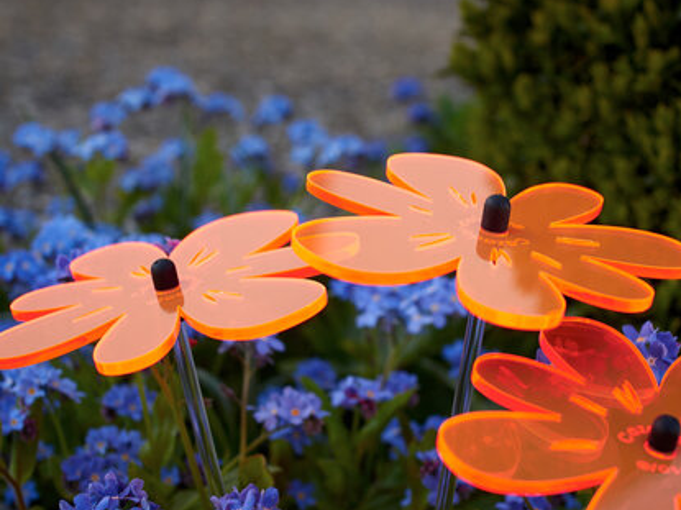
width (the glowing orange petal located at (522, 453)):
33 mm
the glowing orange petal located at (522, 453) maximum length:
71 mm
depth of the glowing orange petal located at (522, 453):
495 mm
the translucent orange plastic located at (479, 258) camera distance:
537 mm
